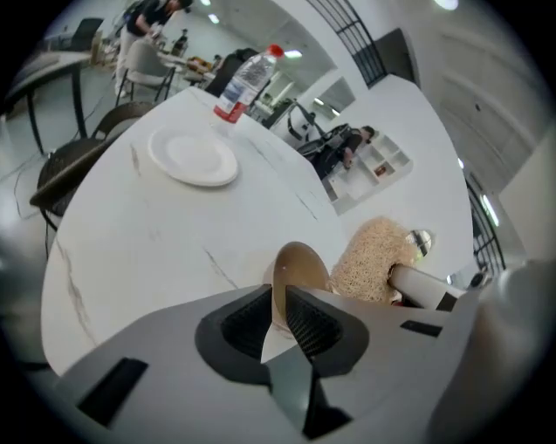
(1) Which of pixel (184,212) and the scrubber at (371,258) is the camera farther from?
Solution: That would be pixel (184,212).
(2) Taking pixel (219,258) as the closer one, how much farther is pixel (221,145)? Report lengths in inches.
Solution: 3.5 in behind.
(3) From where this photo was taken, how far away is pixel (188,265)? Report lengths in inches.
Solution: Maybe 4.5 in.
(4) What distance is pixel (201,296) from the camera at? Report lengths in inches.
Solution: Close to 4.3 in.
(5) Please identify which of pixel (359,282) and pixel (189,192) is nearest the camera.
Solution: That's pixel (359,282).
